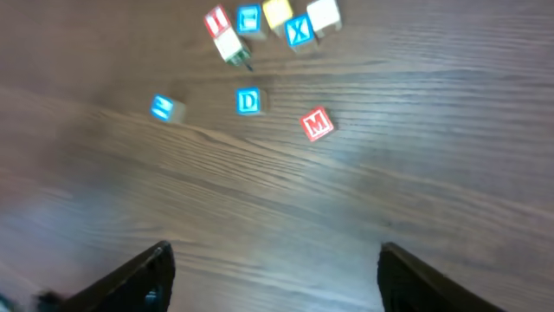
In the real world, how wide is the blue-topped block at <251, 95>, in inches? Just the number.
1.5
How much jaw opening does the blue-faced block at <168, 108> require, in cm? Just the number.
3.1
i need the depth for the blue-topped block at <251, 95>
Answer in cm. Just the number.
33.7
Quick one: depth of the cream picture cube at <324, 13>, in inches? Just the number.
11.9
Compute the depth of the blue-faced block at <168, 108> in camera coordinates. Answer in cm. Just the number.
38.0
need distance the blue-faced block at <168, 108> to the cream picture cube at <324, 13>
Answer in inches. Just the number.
9.1
